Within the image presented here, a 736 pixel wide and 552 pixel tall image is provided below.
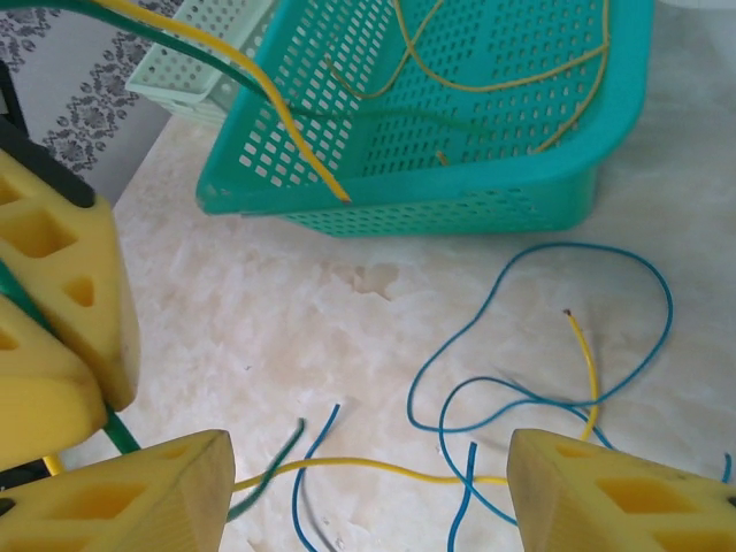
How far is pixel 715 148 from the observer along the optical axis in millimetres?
236

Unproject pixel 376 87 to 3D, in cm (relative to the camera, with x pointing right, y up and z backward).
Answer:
(0.8, 17.5, -40.8)

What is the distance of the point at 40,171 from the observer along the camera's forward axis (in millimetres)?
86

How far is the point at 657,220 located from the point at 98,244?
0.256 metres

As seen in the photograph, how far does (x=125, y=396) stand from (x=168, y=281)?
1.458 feet

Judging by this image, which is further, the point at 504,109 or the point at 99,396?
the point at 504,109

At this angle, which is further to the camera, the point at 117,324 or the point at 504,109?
the point at 504,109

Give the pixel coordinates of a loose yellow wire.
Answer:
(380, 466)

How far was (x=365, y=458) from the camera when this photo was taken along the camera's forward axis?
0.889 ft

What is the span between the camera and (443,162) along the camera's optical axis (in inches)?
12.91

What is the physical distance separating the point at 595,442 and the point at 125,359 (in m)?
0.210

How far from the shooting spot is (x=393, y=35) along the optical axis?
43.2 cm

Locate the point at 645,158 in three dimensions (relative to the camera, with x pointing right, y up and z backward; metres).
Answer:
(0.157, 0.070, -0.254)

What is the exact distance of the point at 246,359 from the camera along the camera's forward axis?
36.4cm

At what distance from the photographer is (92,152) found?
2.220ft

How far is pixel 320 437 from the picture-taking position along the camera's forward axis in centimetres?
29.2

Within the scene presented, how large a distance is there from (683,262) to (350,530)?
22.8 centimetres

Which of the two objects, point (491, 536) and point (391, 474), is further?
point (391, 474)
